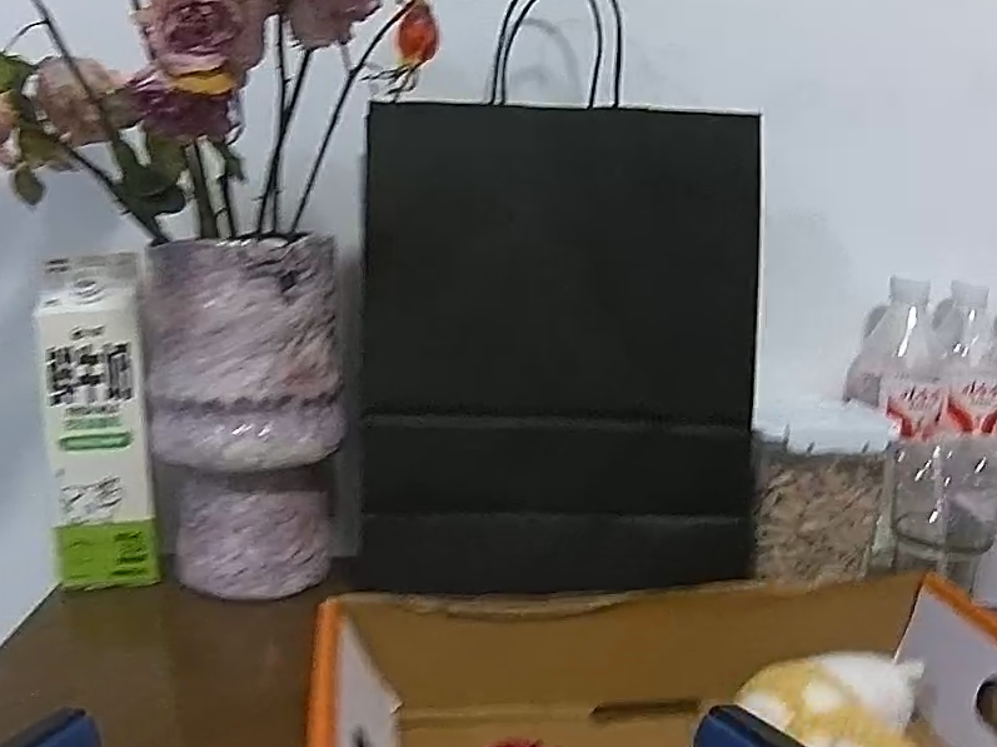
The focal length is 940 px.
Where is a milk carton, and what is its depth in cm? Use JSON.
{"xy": [90, 344], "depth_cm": 61.2}
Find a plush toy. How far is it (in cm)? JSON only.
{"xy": [847, 706], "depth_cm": 36.9}
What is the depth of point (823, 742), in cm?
35.4
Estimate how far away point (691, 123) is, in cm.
53.8
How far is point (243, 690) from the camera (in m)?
0.517
